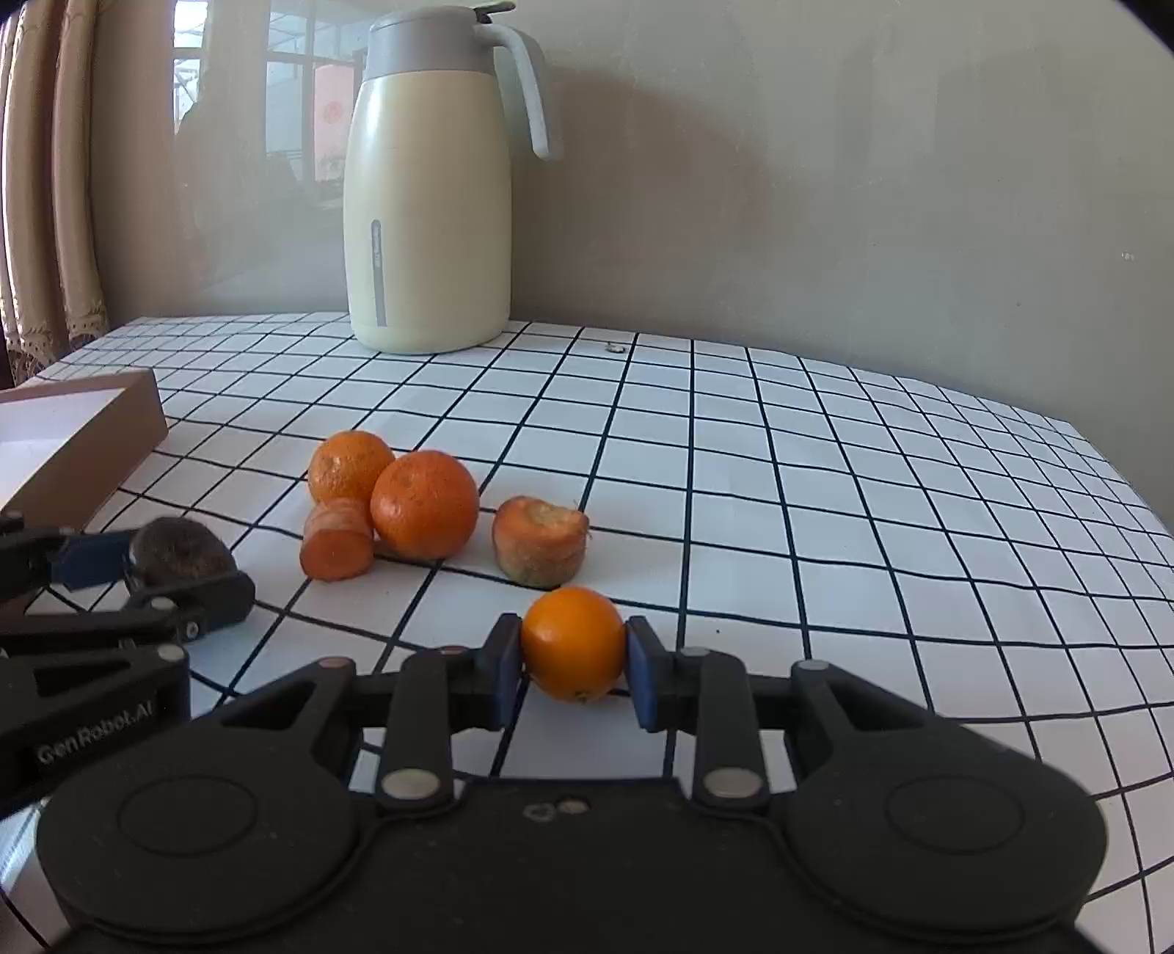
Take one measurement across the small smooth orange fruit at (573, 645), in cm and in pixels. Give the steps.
True span ≈ 3.0 cm
Edge pixels: (573, 585), (573, 701)
Apparent span = 701 − 585 = 116 px
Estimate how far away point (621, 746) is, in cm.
14.8
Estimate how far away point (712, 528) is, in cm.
23.7
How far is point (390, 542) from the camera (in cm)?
19.7
